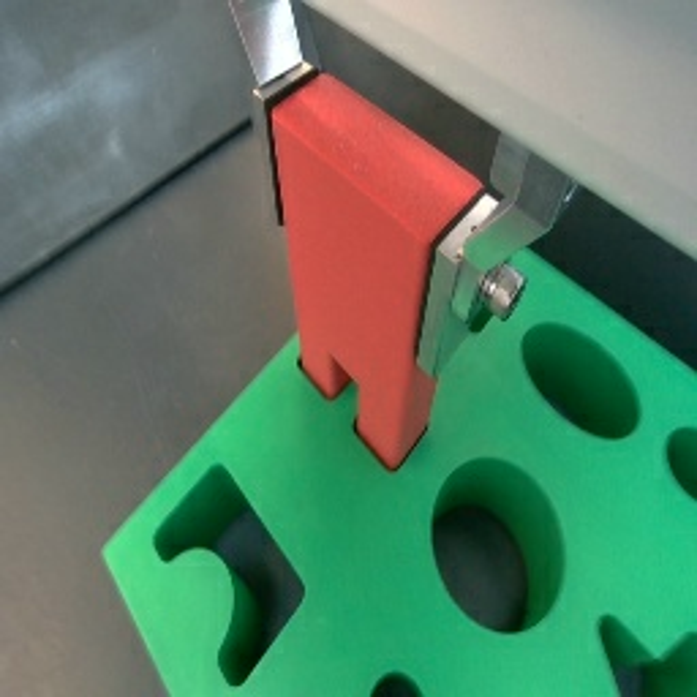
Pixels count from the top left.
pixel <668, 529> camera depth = 0.170 meters.
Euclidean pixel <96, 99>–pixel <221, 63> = 0.102 meters.
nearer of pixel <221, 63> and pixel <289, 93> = Pixel <289, 93>.
